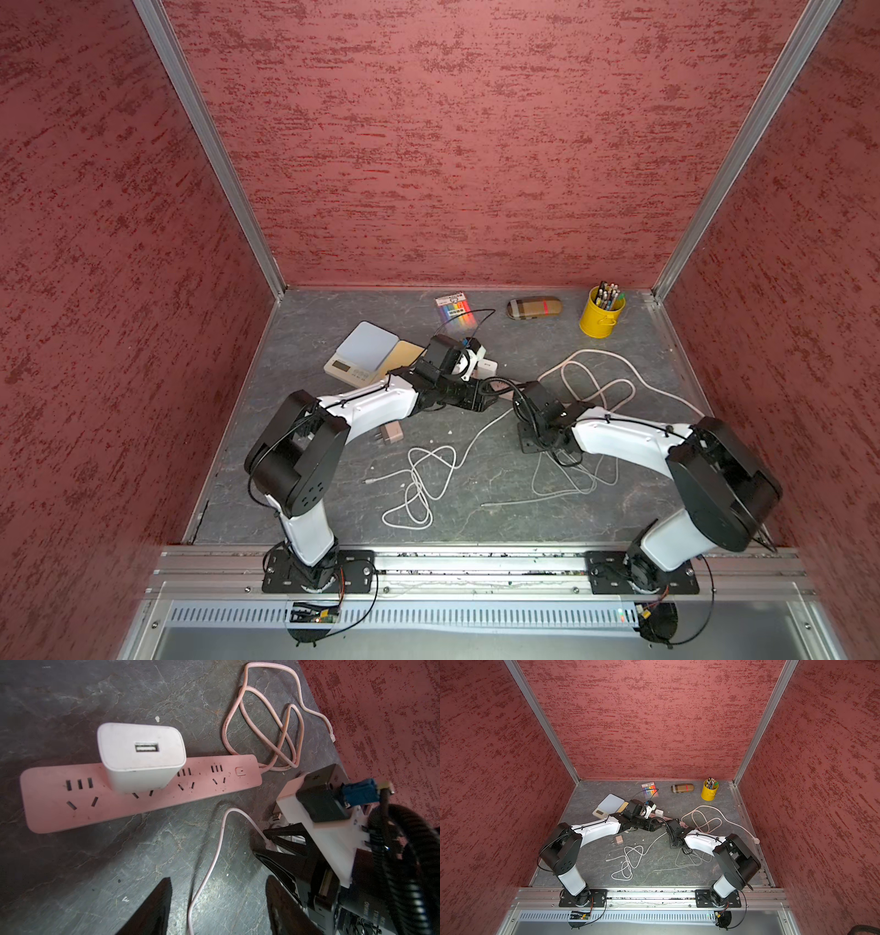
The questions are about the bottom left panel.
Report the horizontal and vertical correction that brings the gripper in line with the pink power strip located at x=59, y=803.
left by 4.5 inches / up by 1.3 inches
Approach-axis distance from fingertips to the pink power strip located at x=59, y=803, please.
about 1.3 inches
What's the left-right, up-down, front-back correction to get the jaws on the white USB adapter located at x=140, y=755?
left by 1.7 inches / up by 2.7 inches / forward by 1.0 inches
